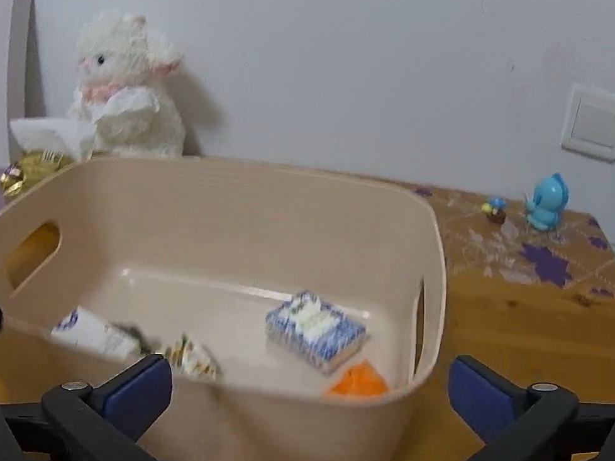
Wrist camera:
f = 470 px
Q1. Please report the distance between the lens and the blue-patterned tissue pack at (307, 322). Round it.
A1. ~35 centimetres

